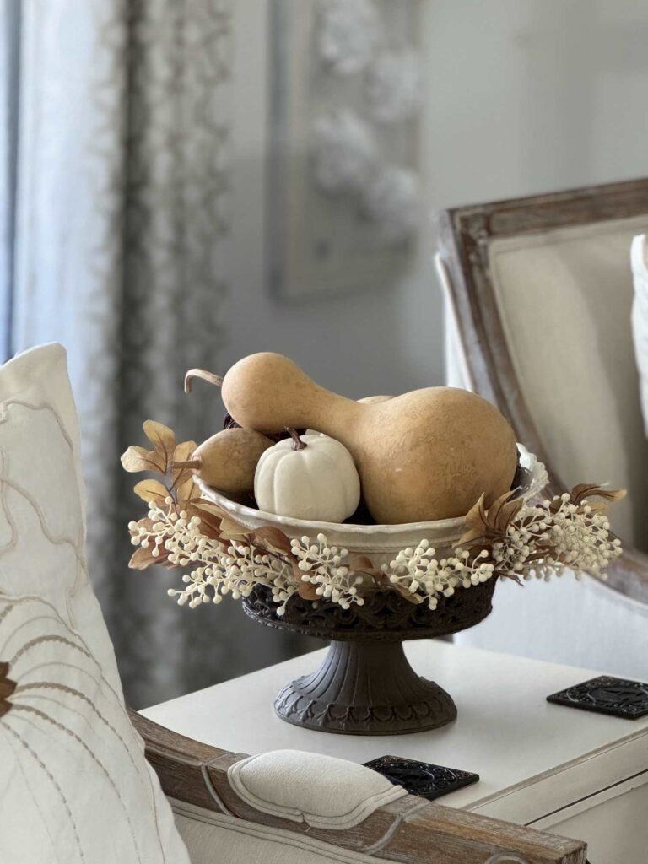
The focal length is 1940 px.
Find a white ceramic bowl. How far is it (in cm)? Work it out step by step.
Location: (375, 535)
Edge pixels: (207, 499), (539, 494)
Size in pixels = sqrt((539 - 207)**2 + (499 - 494)**2) = 332 px
True size ~ 31.9 cm
Depth = focal length * true size / size in pixels = 1940 * 31.9 / 332 = 186.4 cm
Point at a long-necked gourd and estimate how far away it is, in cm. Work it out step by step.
Location: (388, 438)
Edge pixels: (188, 373), (510, 479)
Size in pixels = sqrt((510 - 188)**2 + (479 - 373)**2) = 339 px
True size ~ 32.9 cm
Depth = focal length * true size / size in pixels = 1940 * 32.9 / 339 = 188.3 cm
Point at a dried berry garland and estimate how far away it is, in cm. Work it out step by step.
Location: (339, 569)
Edge pixels: (132, 535), (619, 552)
Size in pixels = sqrt((619 - 132)**2 + (552 - 535)**2) = 487 px
True size ~ 47.8 cm
Depth = focal length * true size / size in pixels = 1940 * 47.8 / 487 = 190.4 cm
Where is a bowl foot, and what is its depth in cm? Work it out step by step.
Location: (364, 693)
Edge pixels: (280, 693), (451, 698)
Size in pixels = sqrt((451 - 280)**2 + (698 - 693)**2) = 171 px
True size ~ 17.5 cm
Depth = focal length * true size / size in pixels = 1940 * 17.5 / 171 = 198.5 cm
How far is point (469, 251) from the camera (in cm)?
246.4
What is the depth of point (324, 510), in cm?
186.5
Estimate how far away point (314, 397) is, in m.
1.944
